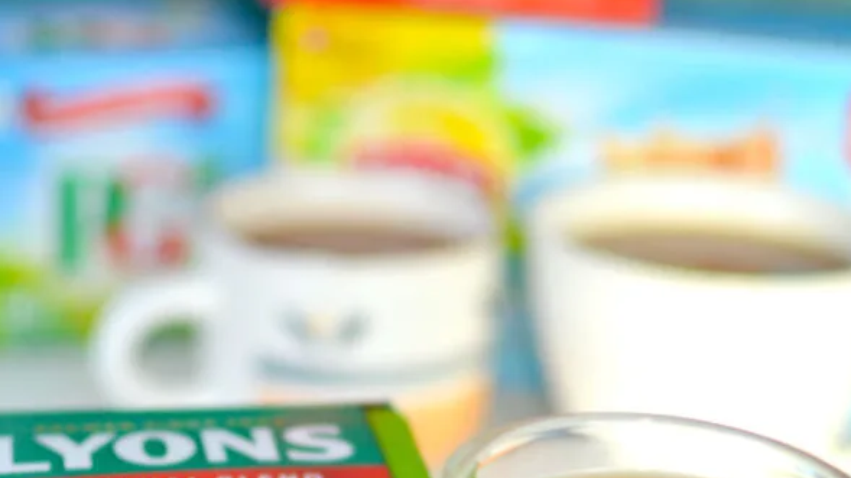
what is distance of the second white mug @ [315, 293] to the camera
(in cm) 88.2 cm
So how far away from us is the blurred box in background @ [83, 143] in this picture? (in cm) 99.5 cm
How long is the second white mug @ [315, 293] in reality? (in cm) 12.1 cm
Measure the blurred box in background @ [83, 143] to the second white mug @ [315, 293], straight line. (in cm) 14.9 cm
